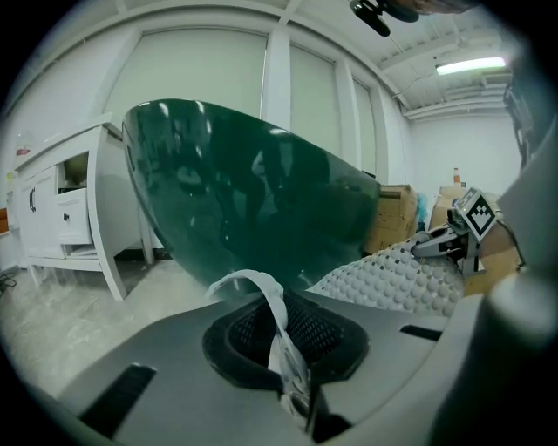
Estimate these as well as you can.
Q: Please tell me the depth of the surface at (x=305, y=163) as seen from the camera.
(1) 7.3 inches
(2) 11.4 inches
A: 2
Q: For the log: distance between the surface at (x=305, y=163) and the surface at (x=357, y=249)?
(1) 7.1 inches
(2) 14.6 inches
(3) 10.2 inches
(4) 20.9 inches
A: 4
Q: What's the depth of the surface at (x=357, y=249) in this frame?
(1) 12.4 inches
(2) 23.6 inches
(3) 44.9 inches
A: 2
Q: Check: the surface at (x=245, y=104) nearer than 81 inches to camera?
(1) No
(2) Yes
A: 2
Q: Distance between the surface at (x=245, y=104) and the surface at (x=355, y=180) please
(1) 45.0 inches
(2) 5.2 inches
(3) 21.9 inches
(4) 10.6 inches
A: 1
